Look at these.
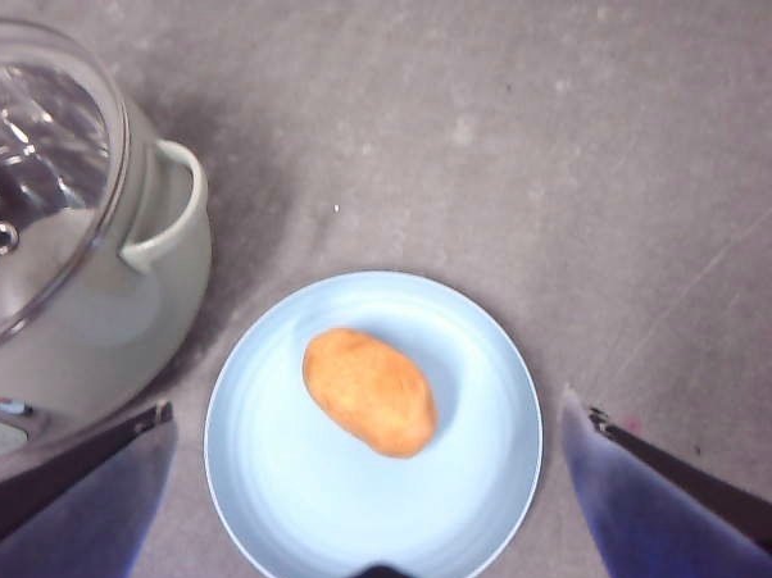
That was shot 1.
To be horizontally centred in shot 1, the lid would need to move right.
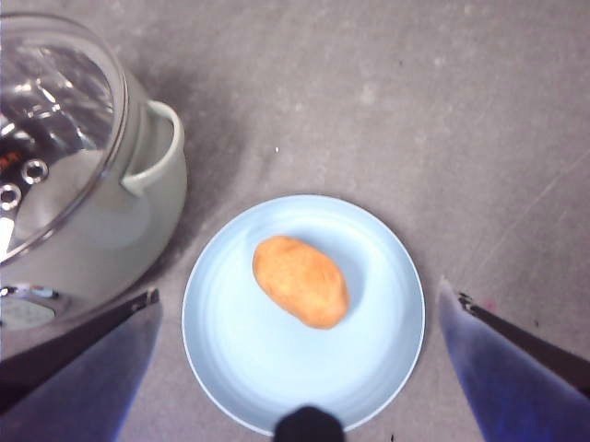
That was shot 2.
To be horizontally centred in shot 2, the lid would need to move right.
